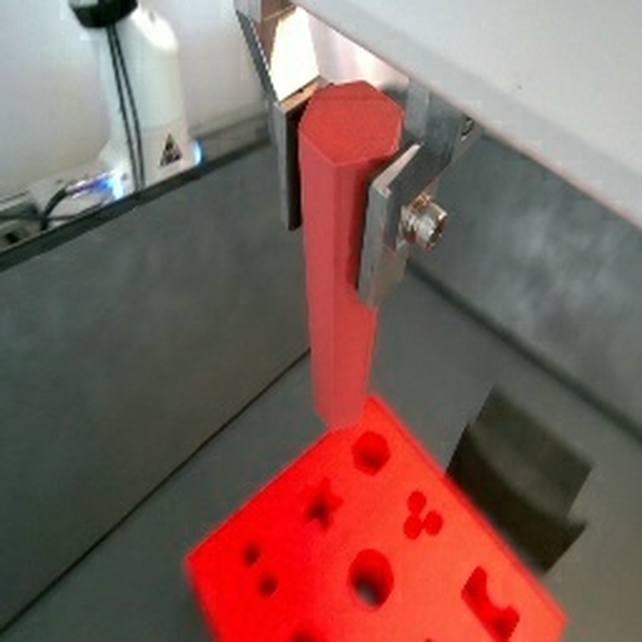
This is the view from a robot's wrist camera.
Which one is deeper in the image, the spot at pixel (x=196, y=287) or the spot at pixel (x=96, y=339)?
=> It's the spot at pixel (x=196, y=287).
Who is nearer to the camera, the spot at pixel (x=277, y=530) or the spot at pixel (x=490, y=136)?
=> The nearer one is the spot at pixel (x=277, y=530).
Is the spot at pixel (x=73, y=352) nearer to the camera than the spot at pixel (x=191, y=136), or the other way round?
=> The spot at pixel (x=73, y=352) is nearer.
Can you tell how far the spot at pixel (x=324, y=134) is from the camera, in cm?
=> Close to 11.6 cm.
